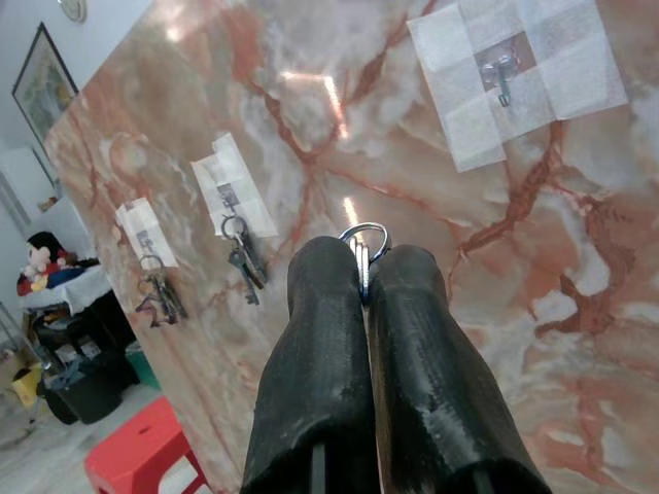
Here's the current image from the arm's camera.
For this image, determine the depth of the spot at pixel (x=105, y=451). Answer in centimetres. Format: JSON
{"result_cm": 105.1}

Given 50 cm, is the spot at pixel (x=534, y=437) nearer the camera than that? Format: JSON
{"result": true}

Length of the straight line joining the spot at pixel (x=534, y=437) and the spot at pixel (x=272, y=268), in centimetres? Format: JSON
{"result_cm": 29.7}

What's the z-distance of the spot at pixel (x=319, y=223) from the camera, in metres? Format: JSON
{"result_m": 0.398}

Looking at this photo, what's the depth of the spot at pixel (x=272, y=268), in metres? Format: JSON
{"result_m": 0.464}

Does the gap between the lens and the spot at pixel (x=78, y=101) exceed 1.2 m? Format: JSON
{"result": false}

